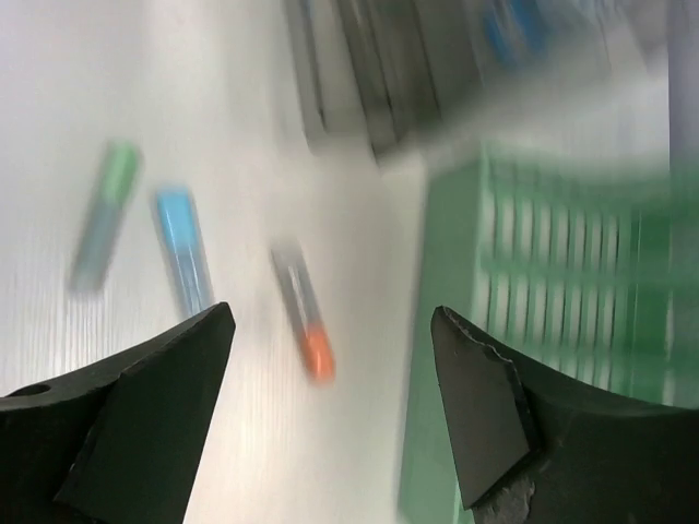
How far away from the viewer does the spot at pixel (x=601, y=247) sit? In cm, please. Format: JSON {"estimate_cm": 46.6}
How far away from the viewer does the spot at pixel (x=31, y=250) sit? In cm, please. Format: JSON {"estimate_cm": 31.9}
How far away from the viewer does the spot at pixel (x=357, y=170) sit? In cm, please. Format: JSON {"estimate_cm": 39.9}
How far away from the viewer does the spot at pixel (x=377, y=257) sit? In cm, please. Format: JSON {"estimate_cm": 39.9}
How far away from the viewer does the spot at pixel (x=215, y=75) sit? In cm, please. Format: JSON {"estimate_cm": 36.7}
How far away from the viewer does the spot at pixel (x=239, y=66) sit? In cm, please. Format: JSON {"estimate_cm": 37.4}
